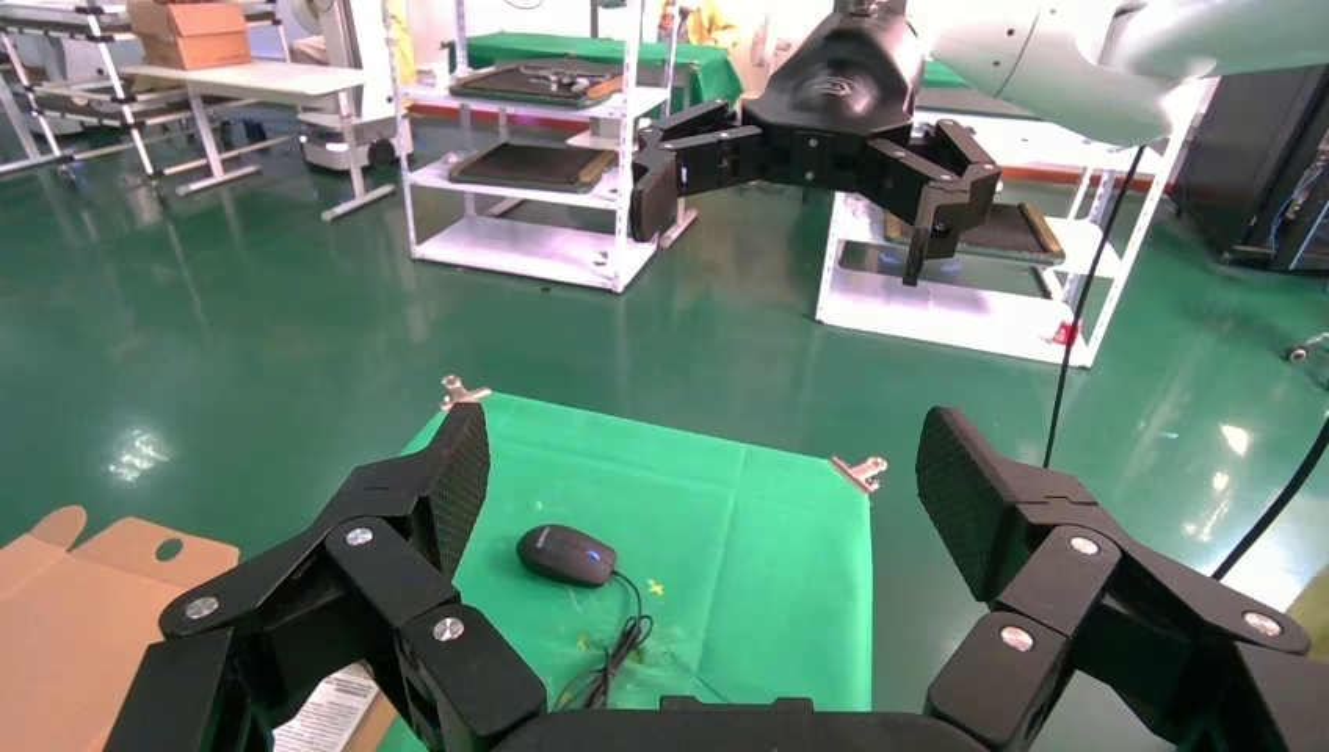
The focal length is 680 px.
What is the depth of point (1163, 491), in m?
1.842
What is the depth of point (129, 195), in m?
3.415
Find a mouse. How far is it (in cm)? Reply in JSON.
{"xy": [560, 552], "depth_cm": 71.0}
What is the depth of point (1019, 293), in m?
2.894
